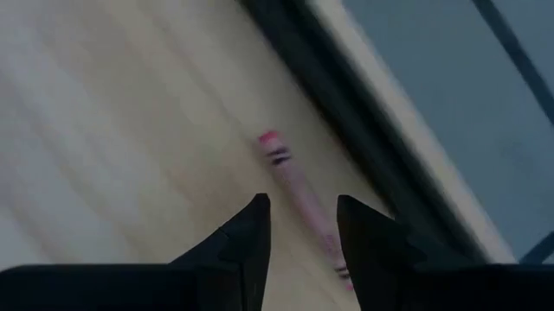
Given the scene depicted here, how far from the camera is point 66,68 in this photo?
12.1cm

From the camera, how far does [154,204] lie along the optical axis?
124mm

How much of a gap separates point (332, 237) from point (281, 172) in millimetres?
38

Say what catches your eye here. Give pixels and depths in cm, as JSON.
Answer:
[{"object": "single pink crayon", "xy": [295, 190], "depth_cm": 12.9}]

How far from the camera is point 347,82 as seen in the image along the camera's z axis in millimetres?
118

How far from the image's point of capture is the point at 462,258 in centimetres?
6.1

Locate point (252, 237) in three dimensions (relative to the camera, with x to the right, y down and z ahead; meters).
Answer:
(-0.007, 0.020, 0.071)

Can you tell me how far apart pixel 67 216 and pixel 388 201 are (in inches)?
5.61

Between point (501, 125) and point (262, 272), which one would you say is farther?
point (501, 125)

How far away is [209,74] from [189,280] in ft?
0.36

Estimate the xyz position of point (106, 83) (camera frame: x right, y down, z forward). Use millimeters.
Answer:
(-76, -33, 122)

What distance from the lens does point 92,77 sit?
0.400 feet

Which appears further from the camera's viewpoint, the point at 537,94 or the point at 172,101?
the point at 537,94

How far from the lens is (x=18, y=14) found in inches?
4.68

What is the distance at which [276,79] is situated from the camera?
13.1 centimetres

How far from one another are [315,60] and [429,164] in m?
0.07

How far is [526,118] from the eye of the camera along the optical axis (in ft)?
0.48
